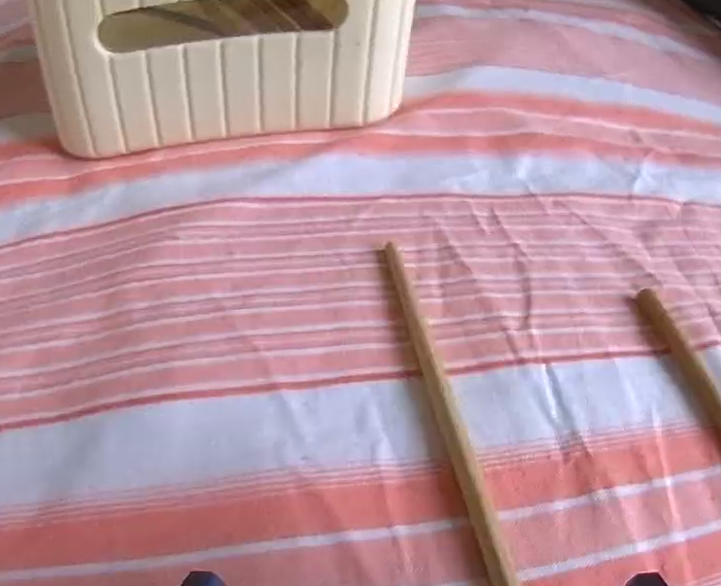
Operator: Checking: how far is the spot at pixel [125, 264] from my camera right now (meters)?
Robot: 0.197m
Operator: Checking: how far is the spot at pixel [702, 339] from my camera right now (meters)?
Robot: 0.191m
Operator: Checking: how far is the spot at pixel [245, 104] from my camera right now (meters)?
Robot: 0.244m
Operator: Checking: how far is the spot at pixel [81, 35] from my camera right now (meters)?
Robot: 0.204m
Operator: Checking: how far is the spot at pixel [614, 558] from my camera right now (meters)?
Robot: 0.134m
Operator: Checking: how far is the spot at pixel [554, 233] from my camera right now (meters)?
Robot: 0.221m
